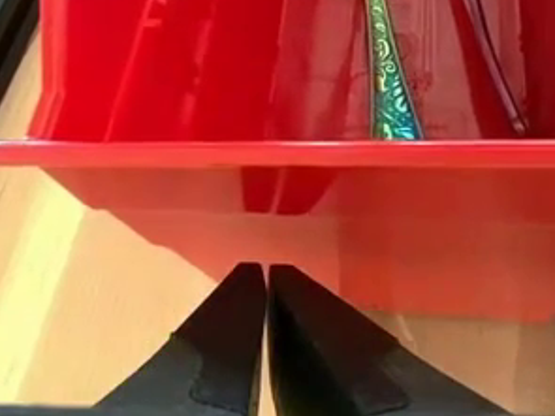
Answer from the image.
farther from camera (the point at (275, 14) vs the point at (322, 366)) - The point at (275, 14).
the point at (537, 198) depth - 0.09 m.
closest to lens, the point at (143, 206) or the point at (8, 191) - The point at (143, 206).
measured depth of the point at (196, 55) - 0.16 m.
